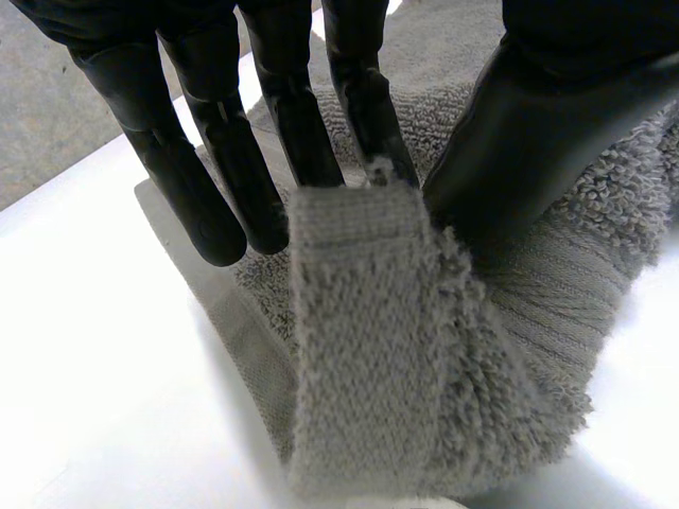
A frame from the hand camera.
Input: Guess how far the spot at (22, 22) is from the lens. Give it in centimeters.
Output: It's 50.3 cm away.
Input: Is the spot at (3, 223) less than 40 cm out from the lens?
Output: no
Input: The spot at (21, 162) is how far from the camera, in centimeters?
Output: The spot at (21, 162) sits about 55.0 cm away.
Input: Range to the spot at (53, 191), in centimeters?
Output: Its depth is about 50.7 cm.
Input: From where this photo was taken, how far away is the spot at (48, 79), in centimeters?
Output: The camera is 53.4 cm from the spot at (48, 79).
